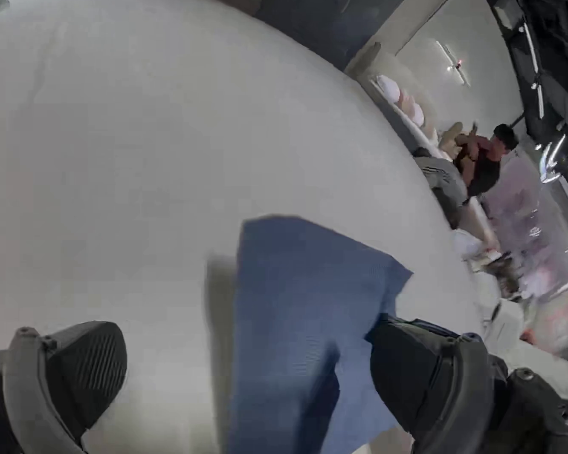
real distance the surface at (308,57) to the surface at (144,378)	109 cm
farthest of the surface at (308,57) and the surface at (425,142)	The surface at (425,142)
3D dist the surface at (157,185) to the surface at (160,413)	16 cm
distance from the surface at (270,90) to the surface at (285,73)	18 cm
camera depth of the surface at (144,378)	11 cm
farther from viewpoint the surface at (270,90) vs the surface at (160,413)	The surface at (270,90)
